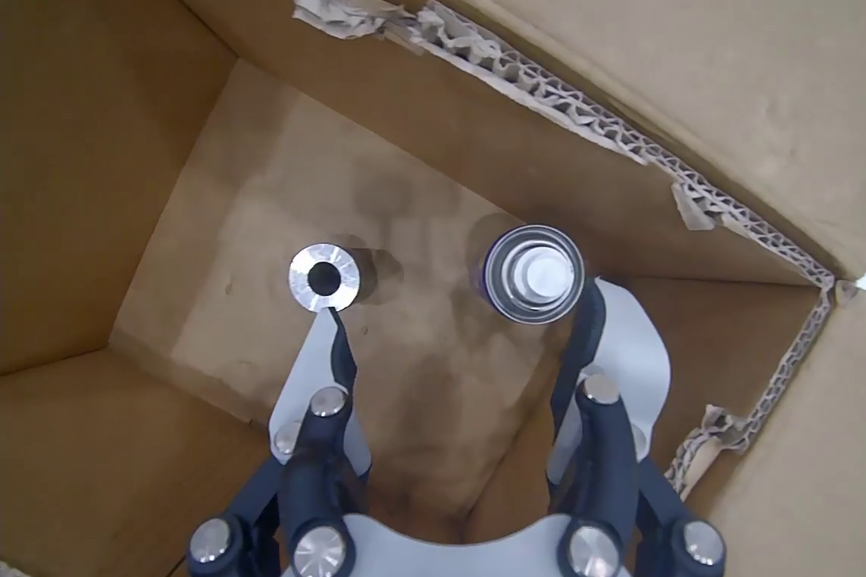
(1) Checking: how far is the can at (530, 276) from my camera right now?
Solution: 14.4 cm.
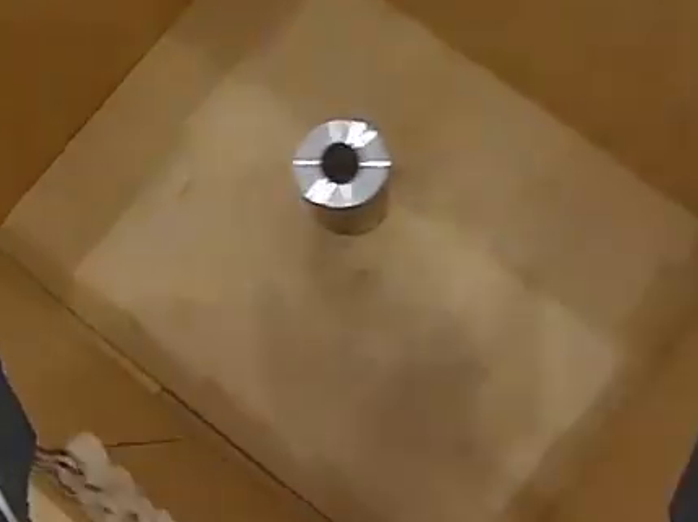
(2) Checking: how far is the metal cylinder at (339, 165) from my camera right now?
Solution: 33.6 cm.
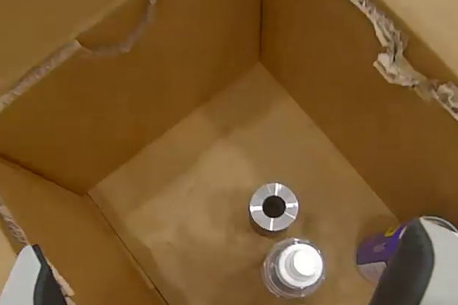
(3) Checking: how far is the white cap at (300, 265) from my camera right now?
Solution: 21.2 cm.
